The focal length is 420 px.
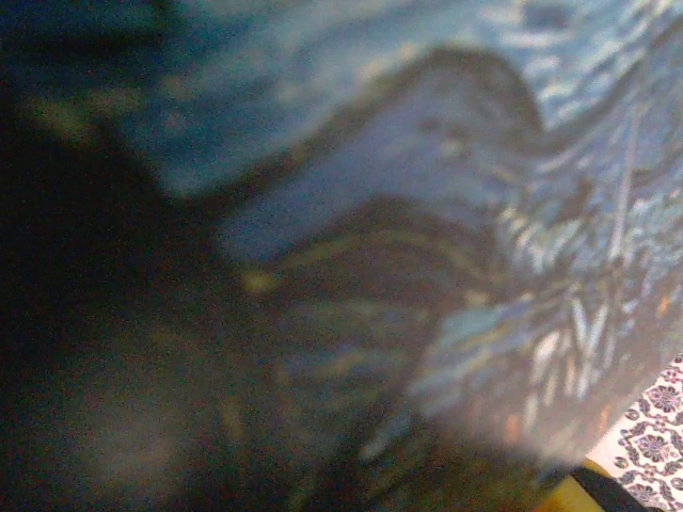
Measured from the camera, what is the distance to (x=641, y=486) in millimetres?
489

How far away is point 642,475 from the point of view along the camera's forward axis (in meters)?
0.490

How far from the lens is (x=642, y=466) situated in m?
0.491
